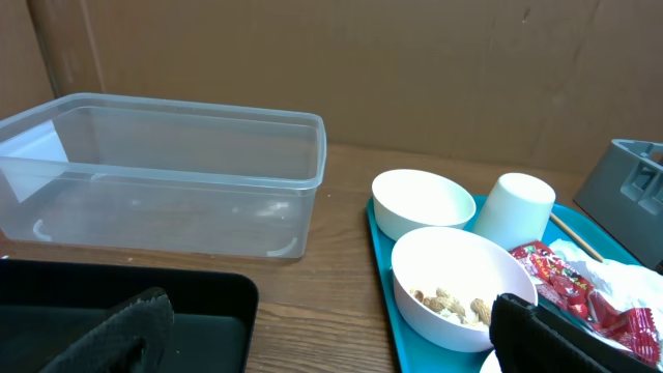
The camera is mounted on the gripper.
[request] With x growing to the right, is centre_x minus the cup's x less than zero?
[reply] yes
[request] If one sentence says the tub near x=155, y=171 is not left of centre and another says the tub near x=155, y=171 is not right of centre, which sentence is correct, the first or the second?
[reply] the second
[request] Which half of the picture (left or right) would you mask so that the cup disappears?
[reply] right
